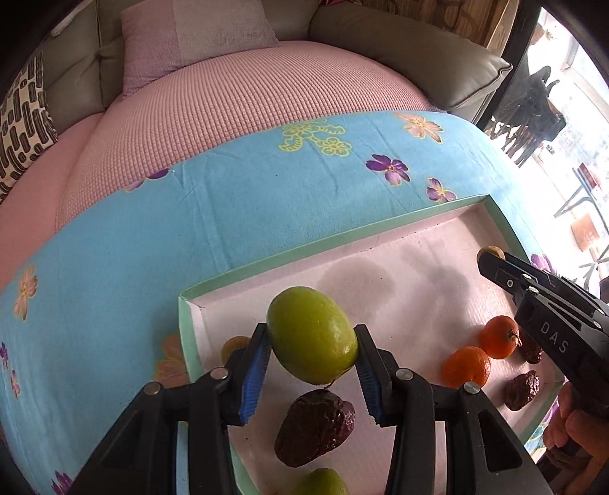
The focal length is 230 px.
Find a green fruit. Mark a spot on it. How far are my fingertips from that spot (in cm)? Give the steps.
Where the fingertips would meet: pixel (308, 329), depth: about 13.1 cm
Green fruit: pixel (312, 335), depth: about 9.4 cm
Ahead = object depth - fingertip depth = 9.4 - 13.1 = -3.7 cm
Right of the fingertips: about 0.2 cm
Down from the fingertips: about -0.7 cm
Straight-line distance = sqrt(ahead^2 + right^2 + down^2) = sqrt((-3.7)^2 + 0.2^2 + (-0.7)^2) = 3.8 cm
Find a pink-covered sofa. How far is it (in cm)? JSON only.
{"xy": [228, 84], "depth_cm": 27.7}
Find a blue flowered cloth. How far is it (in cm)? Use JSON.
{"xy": [190, 229], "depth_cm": 17.8}
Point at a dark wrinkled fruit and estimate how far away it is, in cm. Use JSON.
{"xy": [314, 428], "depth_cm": 10.0}
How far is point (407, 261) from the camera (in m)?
0.18
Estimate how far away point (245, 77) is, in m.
0.29
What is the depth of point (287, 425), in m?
0.11
